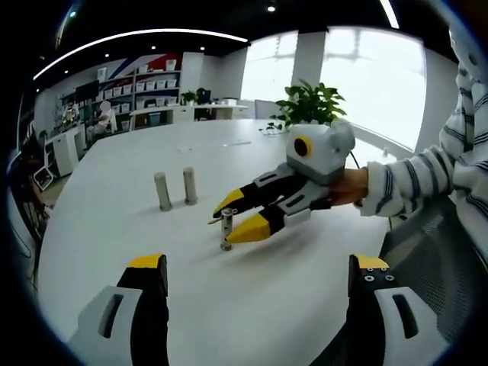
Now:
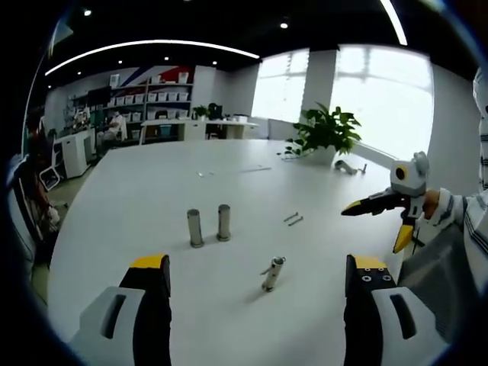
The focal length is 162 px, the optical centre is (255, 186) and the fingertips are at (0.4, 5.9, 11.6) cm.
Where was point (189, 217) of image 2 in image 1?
[156, 182]
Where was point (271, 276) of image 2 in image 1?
[224, 229]
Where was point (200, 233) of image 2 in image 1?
[167, 197]
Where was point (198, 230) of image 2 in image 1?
[166, 194]
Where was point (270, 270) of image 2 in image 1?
[221, 223]
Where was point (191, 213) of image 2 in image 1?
[157, 178]
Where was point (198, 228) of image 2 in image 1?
[165, 192]
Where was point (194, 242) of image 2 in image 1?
[162, 206]
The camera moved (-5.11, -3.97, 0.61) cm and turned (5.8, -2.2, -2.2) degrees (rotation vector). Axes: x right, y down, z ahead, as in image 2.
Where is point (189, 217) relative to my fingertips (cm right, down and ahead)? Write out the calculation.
Same point in image 1: (156, 182)
Lens distortion: too large to triangulate
Depth ≈ 22.1 cm
Right of the camera ≈ -9.6 cm
Down from the camera ≈ 4.6 cm
From the fingertips = (right, down, depth) − fingertips = (-9.6, 4.6, 22.1) − (0.4, 5.9, 11.6) = (-10.0, -1.3, 10.5) cm
Between the fingers? no
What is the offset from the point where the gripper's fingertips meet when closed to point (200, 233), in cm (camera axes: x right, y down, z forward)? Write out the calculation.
Same point in image 1: (167, 197)
Lens distortion: too large to triangulate
Depth ≈ 24.3 cm
Right of the camera ≈ -8.9 cm
Down from the camera ≈ 7.6 cm
From the fingertips = (right, down, depth) − fingertips = (-8.9, 7.6, 24.3) − (0.4, 5.9, 11.6) = (-9.3, 1.7, 12.7) cm
Between the fingers? no
